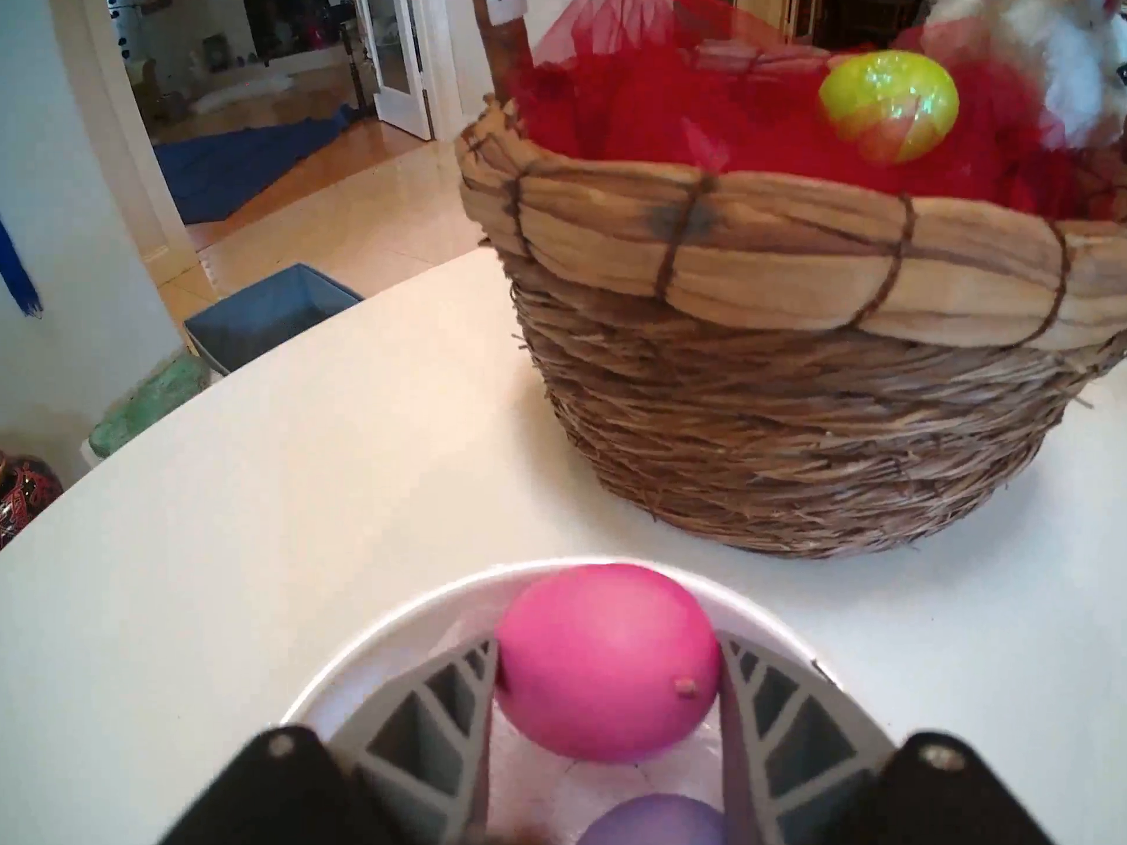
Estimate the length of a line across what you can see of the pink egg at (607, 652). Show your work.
True size ≈ 4.1 cm
Edge pixels: (605, 564), (610, 764)
Apparent size = √((610 − 605)² + (764 − 564)²) = 200 px
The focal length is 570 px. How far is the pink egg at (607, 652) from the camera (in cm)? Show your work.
Depth = focal length × true size / apparent size = 570 × 4.1 / 200 = 11.7 cm
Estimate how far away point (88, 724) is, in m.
0.159
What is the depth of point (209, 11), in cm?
345.1
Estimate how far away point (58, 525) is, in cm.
21.7
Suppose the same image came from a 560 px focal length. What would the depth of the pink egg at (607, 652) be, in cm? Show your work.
Depth = focal length × true size / apparent size = 560 × 4.1 / 200 = 11.5 cm
